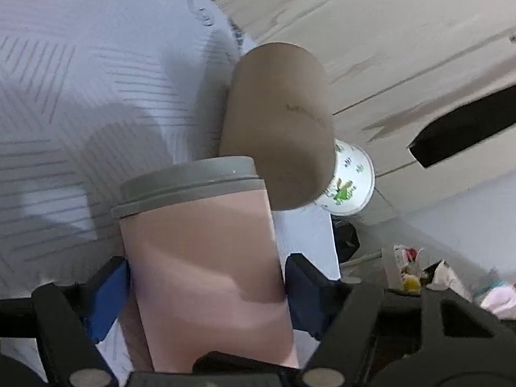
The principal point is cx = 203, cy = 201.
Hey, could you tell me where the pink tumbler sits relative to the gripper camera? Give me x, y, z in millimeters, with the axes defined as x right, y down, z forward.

(-2, 17, 132)

